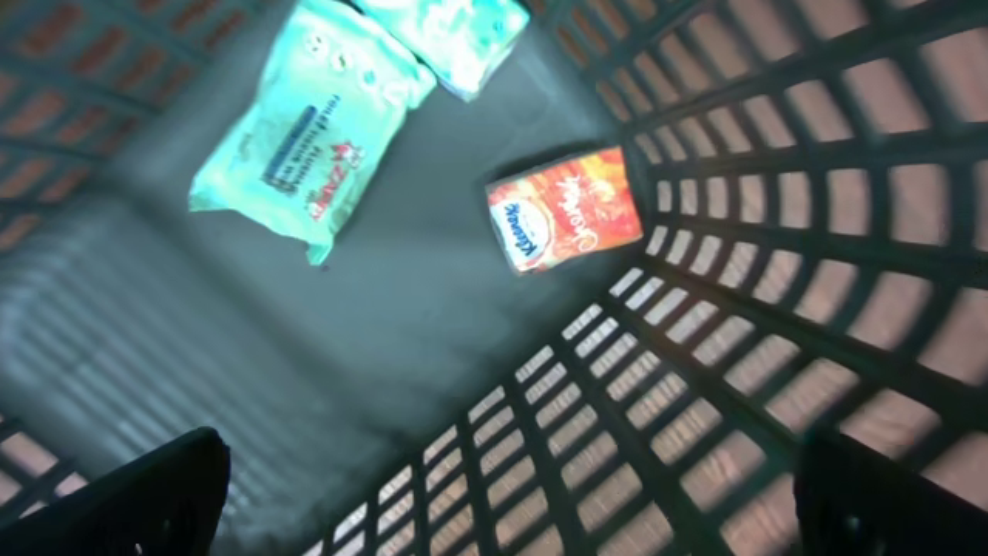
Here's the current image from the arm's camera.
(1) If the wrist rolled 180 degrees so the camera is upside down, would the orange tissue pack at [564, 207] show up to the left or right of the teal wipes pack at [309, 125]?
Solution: Left
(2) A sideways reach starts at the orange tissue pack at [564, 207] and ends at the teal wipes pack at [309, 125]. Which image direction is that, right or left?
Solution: Left
